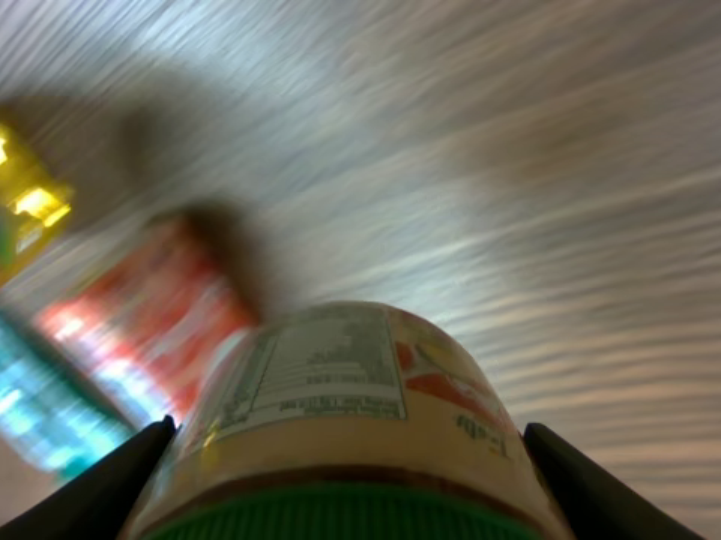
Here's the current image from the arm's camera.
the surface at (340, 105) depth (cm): 13.6
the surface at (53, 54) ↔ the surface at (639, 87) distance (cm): 17.5
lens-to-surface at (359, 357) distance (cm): 8.2
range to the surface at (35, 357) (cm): 29.5
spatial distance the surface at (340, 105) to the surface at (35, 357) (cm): 27.2
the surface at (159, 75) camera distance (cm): 15.0
